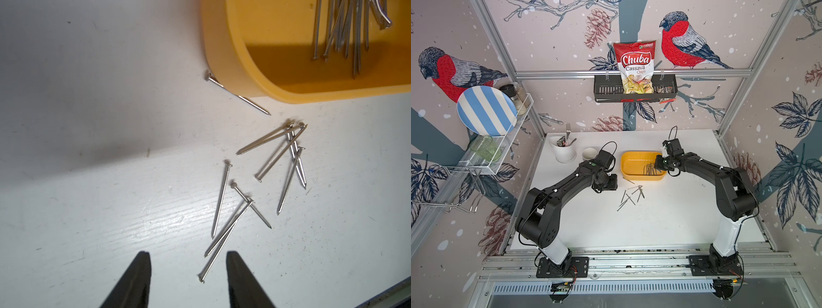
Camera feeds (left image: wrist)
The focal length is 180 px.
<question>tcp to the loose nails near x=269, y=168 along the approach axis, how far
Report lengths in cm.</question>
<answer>Around 10.2 cm forward.</answer>
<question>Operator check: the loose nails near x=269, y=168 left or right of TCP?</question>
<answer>From what I can see, right.</answer>
